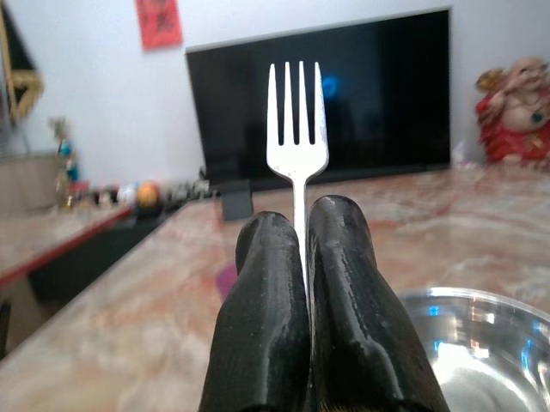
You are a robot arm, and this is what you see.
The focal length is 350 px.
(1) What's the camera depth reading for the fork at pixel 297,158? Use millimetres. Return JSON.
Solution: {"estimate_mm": 126}
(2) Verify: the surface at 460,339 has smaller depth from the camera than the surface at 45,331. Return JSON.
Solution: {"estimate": true}
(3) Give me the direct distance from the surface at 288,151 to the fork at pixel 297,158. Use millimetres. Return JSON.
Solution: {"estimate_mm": 5}
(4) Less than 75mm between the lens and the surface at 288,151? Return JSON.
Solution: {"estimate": false}
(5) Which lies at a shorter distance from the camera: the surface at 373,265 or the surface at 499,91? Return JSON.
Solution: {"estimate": "surface at 373,265"}
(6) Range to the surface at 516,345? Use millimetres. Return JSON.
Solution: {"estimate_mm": 249}
